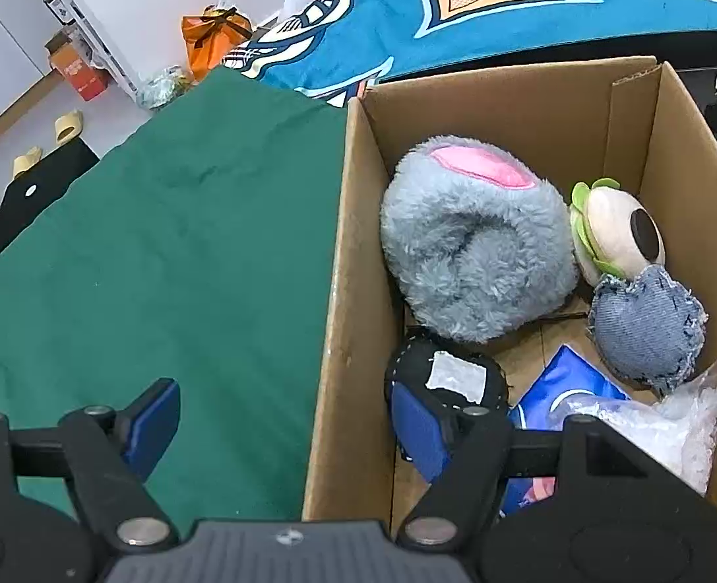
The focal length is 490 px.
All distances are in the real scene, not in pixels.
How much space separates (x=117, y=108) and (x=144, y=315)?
1.509 meters

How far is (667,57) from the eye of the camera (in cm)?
27.4

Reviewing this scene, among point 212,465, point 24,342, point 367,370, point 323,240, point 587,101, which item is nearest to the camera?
point 367,370

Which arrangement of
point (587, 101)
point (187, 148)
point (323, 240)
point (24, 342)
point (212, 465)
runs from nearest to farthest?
point (587, 101) < point (212, 465) < point (323, 240) < point (24, 342) < point (187, 148)

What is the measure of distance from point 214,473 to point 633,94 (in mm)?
288

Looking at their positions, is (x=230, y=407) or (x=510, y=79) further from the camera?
(x=230, y=407)

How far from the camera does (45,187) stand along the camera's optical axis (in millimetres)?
937

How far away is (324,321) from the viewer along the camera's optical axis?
284 millimetres

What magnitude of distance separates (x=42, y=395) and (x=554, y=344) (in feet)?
1.170

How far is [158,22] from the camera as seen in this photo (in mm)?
1162

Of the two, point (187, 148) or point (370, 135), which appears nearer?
point (370, 135)

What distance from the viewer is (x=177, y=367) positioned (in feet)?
0.972

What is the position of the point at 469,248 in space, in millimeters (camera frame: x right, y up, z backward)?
(44, 17, -191)

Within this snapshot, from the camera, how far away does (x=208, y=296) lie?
321 millimetres

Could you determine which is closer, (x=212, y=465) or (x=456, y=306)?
(x=456, y=306)

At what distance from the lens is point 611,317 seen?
0.616 feet

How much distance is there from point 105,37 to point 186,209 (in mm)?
1155

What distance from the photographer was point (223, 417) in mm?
267

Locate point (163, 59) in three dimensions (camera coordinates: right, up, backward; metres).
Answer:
(-0.554, 0.682, -1.240)

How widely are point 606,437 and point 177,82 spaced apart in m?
1.341

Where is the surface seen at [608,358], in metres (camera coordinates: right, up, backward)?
(0.112, -0.030, -0.198)

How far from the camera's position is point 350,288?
165 millimetres

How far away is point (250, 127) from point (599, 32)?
1.056ft
